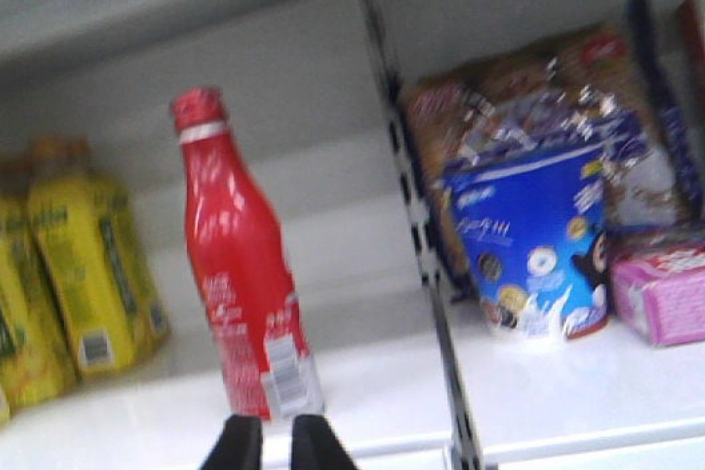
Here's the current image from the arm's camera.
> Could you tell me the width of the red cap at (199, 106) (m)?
0.018 m.
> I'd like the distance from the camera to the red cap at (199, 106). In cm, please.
33.0 cm.
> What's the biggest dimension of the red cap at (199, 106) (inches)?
1.0 in.
